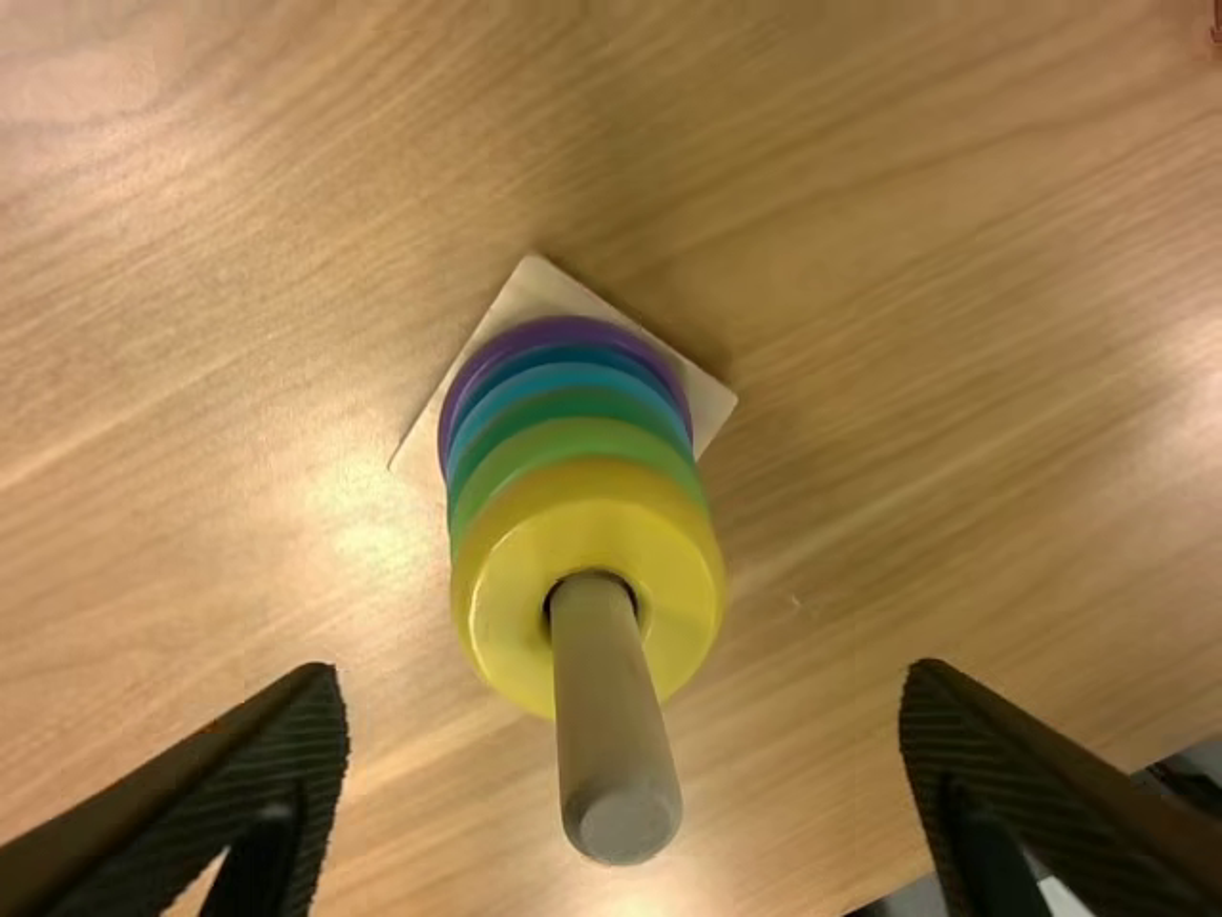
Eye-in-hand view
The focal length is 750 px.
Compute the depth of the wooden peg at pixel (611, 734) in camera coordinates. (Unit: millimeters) 93 millimeters
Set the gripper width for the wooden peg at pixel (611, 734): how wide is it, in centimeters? 1.4 centimeters
